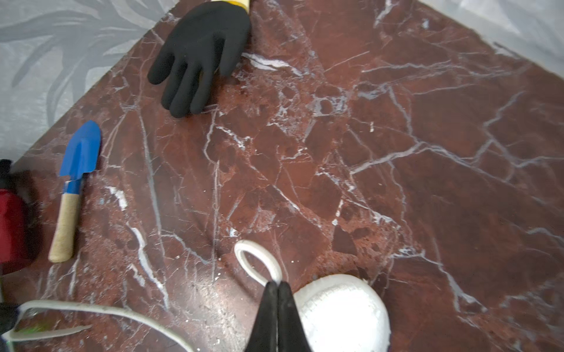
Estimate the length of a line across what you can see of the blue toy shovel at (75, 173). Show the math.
Real size ≈ 21.2 cm
Opposite edges: (53, 262), (90, 120)
Size in pixels = √((90 − 53)² + (262 − 120)²) = 147 px
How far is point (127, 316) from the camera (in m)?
0.25
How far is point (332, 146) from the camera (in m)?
0.24
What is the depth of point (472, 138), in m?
0.21
